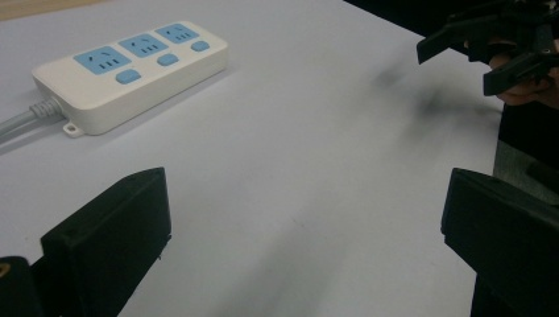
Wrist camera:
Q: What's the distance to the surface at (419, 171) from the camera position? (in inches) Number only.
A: 11.2
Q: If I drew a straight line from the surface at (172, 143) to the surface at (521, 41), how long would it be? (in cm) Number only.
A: 32.8
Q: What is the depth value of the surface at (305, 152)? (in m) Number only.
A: 0.269
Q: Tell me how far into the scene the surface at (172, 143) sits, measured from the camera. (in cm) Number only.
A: 24.3
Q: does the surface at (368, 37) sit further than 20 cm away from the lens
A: yes
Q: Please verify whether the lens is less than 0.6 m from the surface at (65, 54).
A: yes
